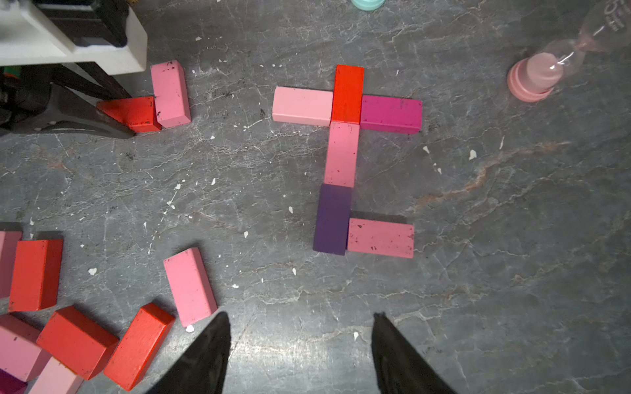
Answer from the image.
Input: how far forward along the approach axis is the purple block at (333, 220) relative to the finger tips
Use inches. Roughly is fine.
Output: 5
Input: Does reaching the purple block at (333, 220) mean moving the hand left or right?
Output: right
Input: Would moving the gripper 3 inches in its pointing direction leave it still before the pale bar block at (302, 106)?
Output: yes
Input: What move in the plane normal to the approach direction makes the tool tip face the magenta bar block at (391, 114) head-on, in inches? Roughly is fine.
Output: right by 3; up by 2
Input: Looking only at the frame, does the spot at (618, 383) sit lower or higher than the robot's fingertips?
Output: lower
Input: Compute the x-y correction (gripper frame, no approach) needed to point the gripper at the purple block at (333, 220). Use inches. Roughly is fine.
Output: right by 1; down by 1
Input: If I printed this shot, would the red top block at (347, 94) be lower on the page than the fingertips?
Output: no
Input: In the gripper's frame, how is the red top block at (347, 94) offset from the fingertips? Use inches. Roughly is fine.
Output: right by 2; up by 3; forward by 7
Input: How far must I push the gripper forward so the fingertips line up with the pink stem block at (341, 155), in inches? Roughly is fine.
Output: 6
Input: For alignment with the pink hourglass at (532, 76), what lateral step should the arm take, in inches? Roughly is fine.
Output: right by 9
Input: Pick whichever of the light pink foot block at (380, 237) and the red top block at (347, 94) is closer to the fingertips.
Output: light pink foot block
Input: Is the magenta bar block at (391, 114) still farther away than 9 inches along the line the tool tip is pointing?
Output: no
